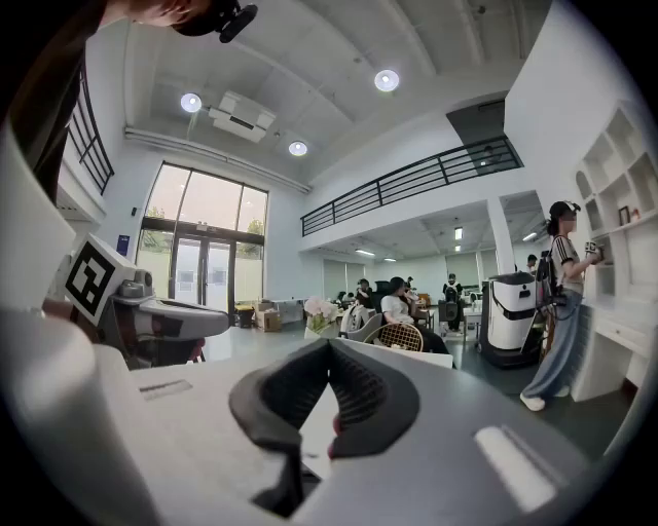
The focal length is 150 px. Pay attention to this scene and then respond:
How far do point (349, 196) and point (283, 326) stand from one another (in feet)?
13.892

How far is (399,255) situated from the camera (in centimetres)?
644.8

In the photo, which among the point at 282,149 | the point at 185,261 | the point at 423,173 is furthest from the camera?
the point at 282,149

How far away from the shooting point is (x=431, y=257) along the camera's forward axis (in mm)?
6144

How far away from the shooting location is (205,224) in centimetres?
359.5

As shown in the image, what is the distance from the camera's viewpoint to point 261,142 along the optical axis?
4.129 m

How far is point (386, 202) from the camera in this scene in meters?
3.468

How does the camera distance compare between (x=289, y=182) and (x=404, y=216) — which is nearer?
(x=404, y=216)

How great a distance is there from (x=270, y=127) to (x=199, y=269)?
465.0cm

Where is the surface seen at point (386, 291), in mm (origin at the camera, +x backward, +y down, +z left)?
(-2025, 389, -762)

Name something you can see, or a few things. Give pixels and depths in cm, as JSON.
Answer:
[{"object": "flowers", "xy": [321, 307], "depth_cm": 57.4}]

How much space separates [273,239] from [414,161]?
446.1 centimetres

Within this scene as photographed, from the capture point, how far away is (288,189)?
532.3cm

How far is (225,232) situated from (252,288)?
183.3 centimetres

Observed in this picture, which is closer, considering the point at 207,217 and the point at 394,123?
the point at 394,123

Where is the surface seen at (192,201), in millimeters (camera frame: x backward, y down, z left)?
(-3363, -1720, 3866)

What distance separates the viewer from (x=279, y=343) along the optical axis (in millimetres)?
2916

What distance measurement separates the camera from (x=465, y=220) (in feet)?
10.337
